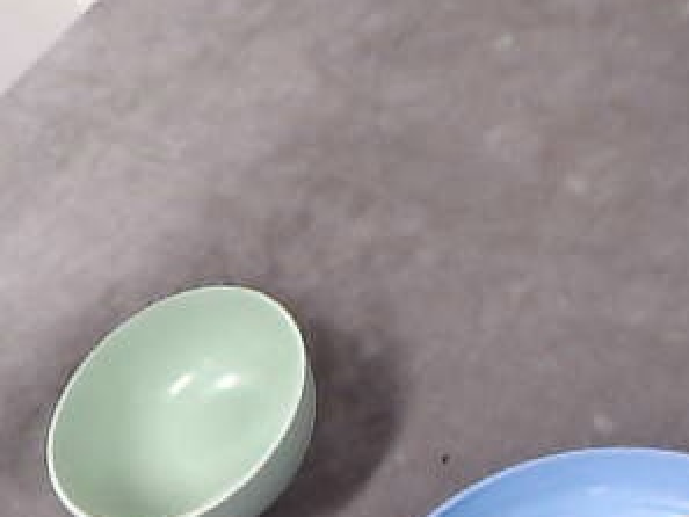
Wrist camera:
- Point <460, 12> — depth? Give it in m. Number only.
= 0.687
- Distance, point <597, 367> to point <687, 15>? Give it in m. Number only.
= 0.235
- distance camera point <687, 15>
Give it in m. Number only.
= 0.600
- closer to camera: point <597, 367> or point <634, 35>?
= point <597, 367>
